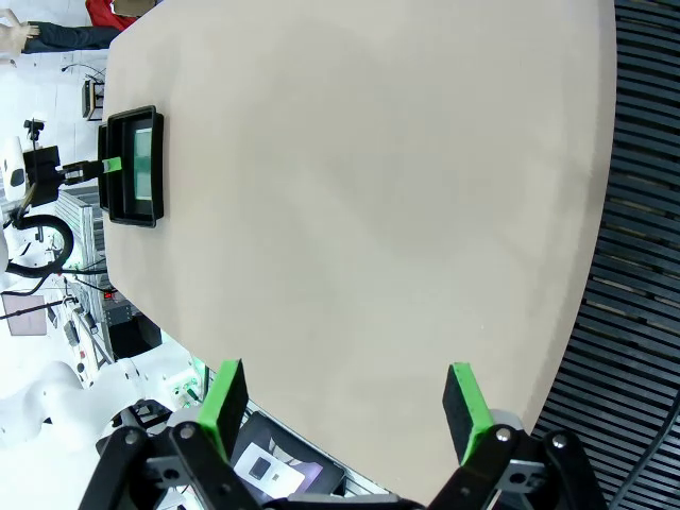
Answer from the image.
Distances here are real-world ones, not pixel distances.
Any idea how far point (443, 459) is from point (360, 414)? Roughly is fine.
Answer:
Somewhere around 10 cm.
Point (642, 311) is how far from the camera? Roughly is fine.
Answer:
Somewhere near 17 cm.
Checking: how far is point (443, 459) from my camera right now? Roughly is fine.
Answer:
Depth: 31 cm.
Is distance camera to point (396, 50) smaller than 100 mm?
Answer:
No
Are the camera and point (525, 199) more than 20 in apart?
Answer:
No
